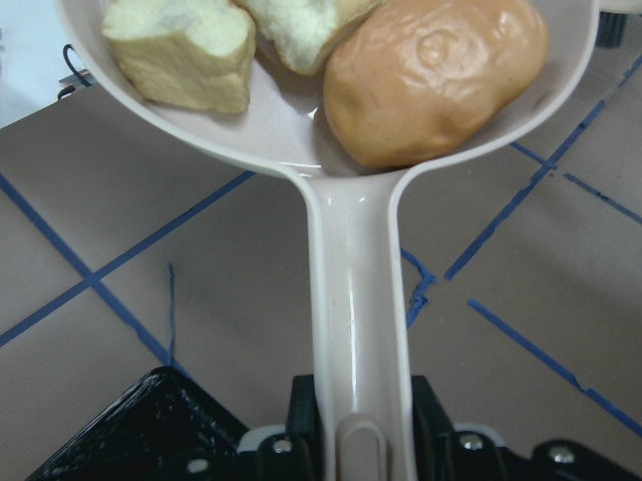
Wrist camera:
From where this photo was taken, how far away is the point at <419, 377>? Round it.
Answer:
16 cm from the camera.
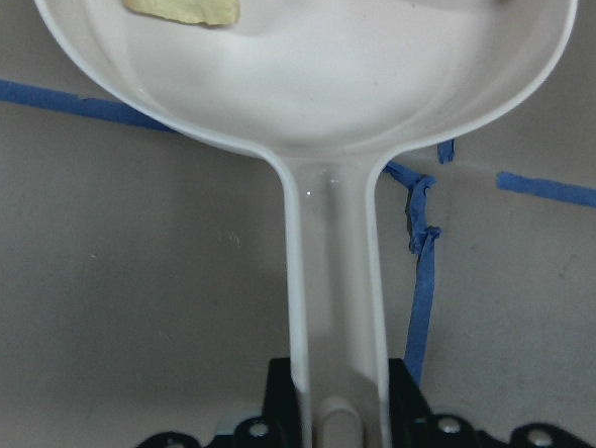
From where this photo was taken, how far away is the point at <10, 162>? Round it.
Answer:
22 cm from the camera.
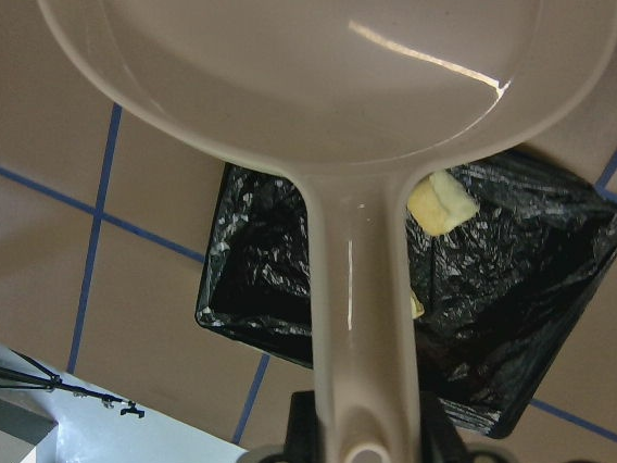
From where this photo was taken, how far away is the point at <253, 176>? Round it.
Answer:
49 cm from the camera.
